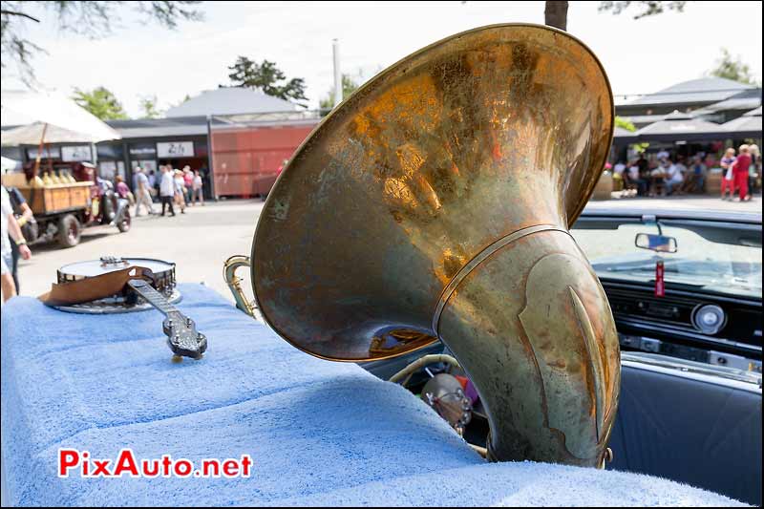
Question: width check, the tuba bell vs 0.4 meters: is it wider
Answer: yes

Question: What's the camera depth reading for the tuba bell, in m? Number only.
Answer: 1.43

